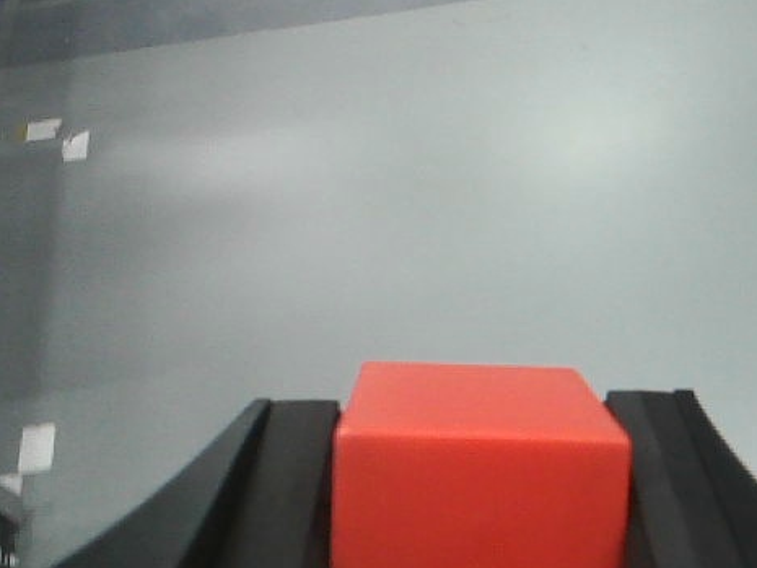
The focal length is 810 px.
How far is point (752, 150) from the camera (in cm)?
149.6
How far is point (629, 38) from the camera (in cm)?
168.1
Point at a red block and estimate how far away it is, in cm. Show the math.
Location: (482, 477)
Opposite edges: (332, 518), (625, 518)
Size in the image = 625 − 332 = 293 px
Actual size ≈ 4.3 cm
Depth = focal length × actual size ÷ size in the image = 810 × 4.3 ÷ 293 = 11.9 cm
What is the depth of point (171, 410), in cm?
118.6
